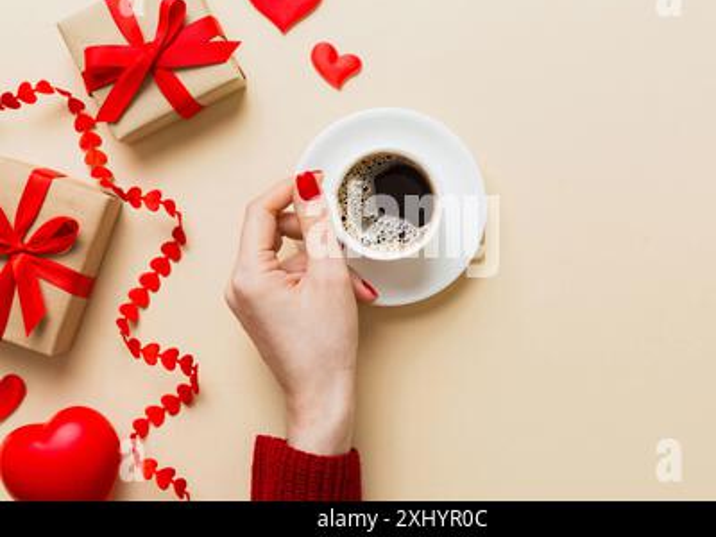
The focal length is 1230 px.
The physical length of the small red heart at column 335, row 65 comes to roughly 39 mm.
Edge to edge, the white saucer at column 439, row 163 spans 150 mm.
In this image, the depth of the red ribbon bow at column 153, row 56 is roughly 971 mm.
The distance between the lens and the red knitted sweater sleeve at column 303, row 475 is 912 mm.
